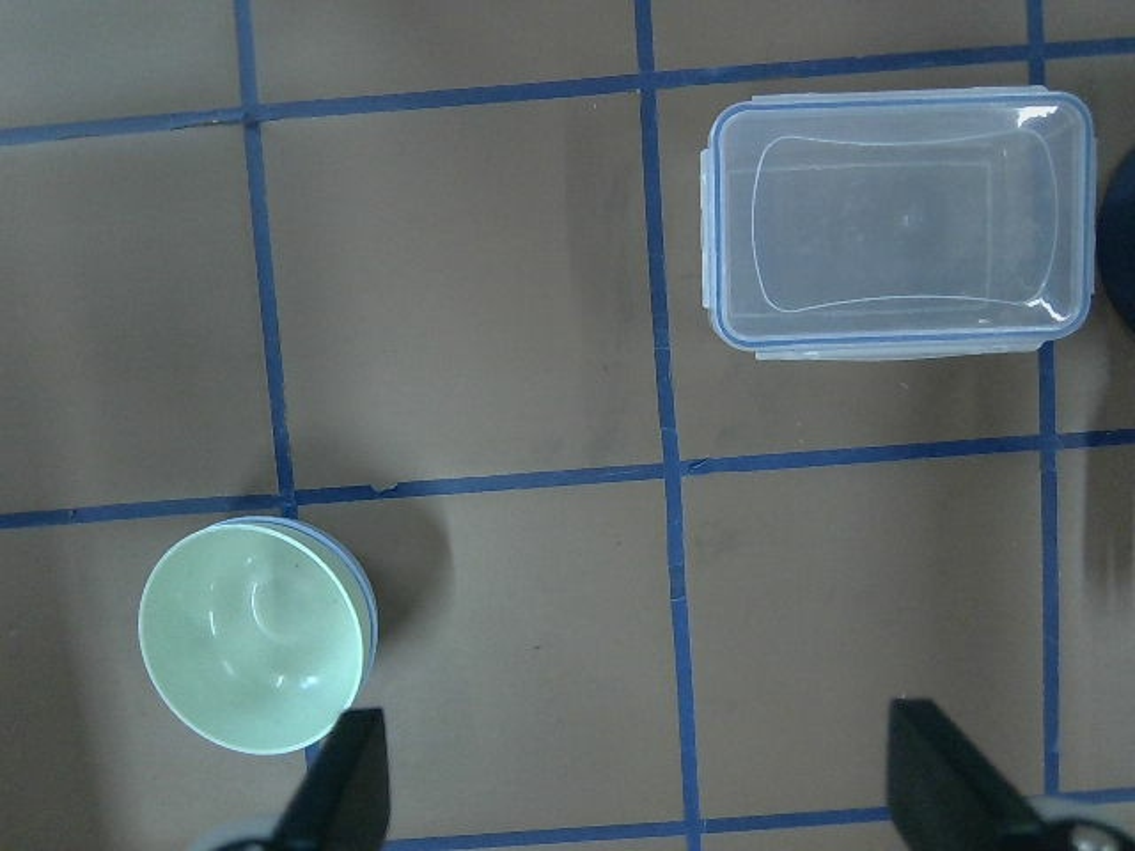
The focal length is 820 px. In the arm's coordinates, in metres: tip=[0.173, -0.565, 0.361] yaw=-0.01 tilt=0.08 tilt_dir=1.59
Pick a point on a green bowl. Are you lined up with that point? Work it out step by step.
Green bowl: pixel (258, 628)
Where the gripper would land: (597, 504)
Gap right in the picture ≈ -0.216 m
Gap up in the picture ≈ -0.074 m
Picture right, in the arm's axes = (cos(yaw), sin(yaw)) = (cos(-0.01), sin(-0.01)) = (1.000, -0.010)
Picture up, in the arm's axes = (-sin(yaw), cos(yaw)) = (0.010, 1.000)
Move = gap right · picture right + gap up · picture up = -0.216 · (1.000, -0.010) + (-0.074) · (0.010, 1.000) = (-0.217, -0.072) m
Target = tip + move = (0.173, -0.565) + (-0.217, -0.072) = (-0.044, -0.637) m
Distance to move = √((-0.217)² + (-0.072)²) = 0.229 m
Lined up (within 0.02 m)? 0.229 ≥ 0.02, so no
